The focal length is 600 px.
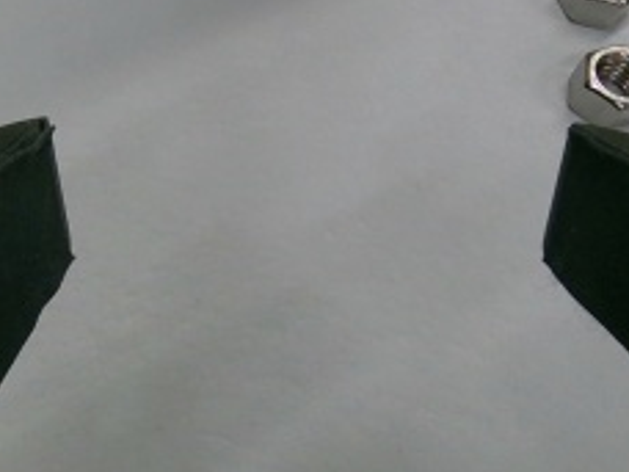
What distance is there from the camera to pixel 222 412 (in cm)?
14.8

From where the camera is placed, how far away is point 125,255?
0.529 ft

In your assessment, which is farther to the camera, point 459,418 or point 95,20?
point 95,20

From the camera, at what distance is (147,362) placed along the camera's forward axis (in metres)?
0.151

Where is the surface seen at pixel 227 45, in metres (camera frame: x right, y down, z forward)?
(-0.028, -0.061, 0.189)

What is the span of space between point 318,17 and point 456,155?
0.065 meters

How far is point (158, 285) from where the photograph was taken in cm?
15.9

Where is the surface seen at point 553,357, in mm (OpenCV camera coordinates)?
(60, 31, 157)

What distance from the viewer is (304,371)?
6.02 inches

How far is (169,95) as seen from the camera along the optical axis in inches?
7.12

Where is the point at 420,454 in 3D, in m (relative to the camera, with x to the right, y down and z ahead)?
(0.025, 0.052, 0.147)

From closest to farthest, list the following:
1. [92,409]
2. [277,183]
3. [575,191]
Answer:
[575,191] → [92,409] → [277,183]

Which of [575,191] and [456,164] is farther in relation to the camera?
[456,164]

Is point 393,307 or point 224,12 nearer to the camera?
point 393,307

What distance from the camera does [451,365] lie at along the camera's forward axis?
6.10 inches

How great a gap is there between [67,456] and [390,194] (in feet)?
0.354

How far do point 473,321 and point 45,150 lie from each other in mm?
114

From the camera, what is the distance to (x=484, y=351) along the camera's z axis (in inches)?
6.17

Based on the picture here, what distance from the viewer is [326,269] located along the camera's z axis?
0.163 metres

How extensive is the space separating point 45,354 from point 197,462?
0.157ft

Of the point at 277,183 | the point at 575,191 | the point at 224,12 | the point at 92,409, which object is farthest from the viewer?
the point at 224,12

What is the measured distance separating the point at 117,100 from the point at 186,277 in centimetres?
6.2
